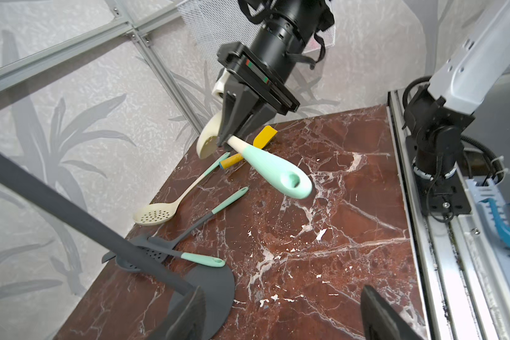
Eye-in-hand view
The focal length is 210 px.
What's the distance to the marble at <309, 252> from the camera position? about 0.389 metres
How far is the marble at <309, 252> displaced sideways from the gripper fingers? right 0.047 metres
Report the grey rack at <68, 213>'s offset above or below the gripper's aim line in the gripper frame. down 0.045 metres
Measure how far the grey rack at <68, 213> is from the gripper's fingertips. about 0.268 metres
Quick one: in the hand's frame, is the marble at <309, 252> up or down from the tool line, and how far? down 0.202 metres
